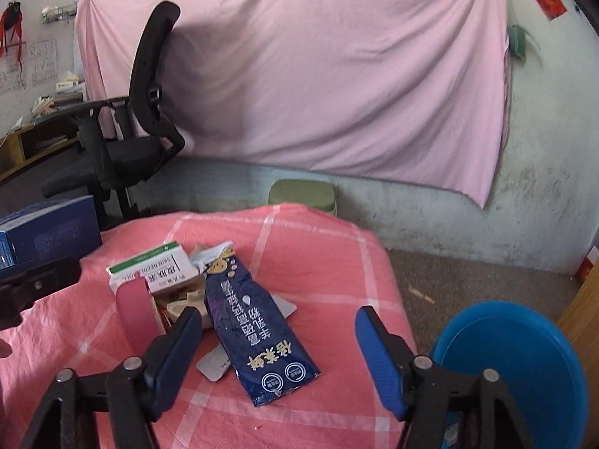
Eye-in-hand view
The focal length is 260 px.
<question>If this photo were turned upside down, would the dark blue pouch @ (259, 331) show up to the left or right of the black office chair @ (130, 147)?</question>
<answer>left</answer>
<question>Suppose a laser rangefinder on the camera measures both. Which reflection returns sooner, the black office chair @ (130, 147) or the silver blister strip @ (214, 362)?</question>
<answer>the silver blister strip</answer>
<question>If the items were listed from top to bottom as they appear in the image, would the black office chair @ (130, 147) come before the pink cup @ (136, 310)?</question>
<answer>yes</answer>
<question>After turning this image a quarter turn counterclockwise, is the dark blue pouch @ (259, 331) below or above the pink cup @ (136, 310)?</question>
<answer>above</answer>
<question>To fix the centring error on the pink cup @ (136, 310), should the camera be rotated left or right?</question>
<answer>left</answer>
